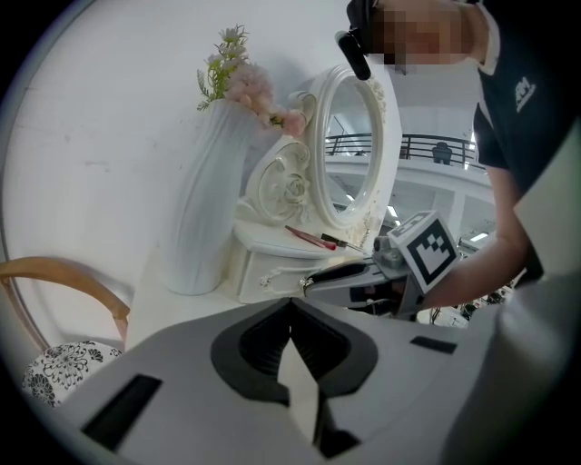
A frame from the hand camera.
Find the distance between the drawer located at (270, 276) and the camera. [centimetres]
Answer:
Approximately 16.9 centimetres.
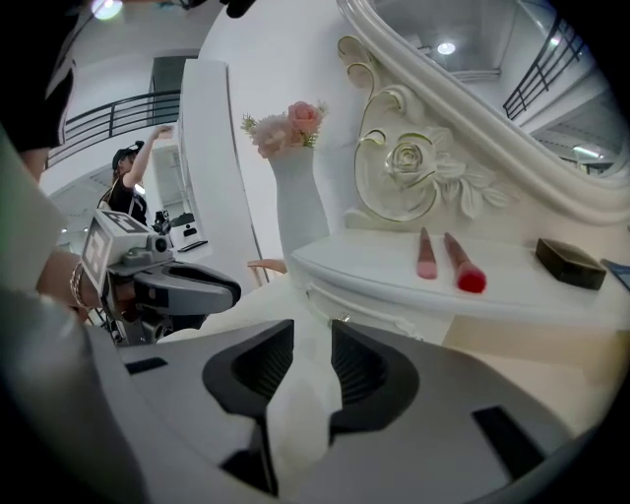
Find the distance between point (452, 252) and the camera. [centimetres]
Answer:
Approximately 11.0 centimetres.
